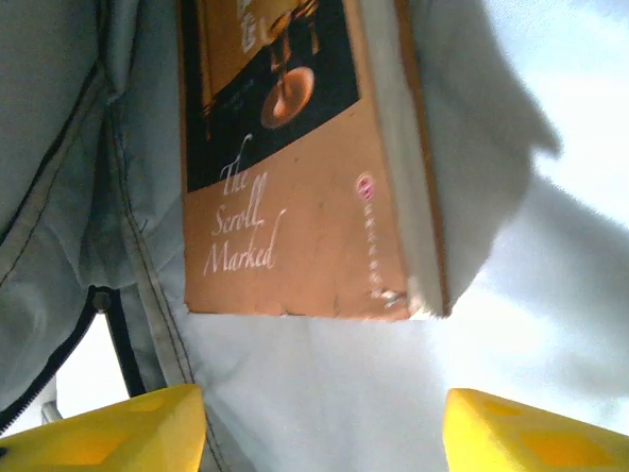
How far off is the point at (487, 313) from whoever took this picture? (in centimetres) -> 13 centimeters
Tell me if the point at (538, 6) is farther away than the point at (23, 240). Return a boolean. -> false
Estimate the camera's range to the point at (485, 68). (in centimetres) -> 12 centimeters
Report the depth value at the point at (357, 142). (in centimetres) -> 12 centimeters
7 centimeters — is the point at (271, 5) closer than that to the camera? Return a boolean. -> false
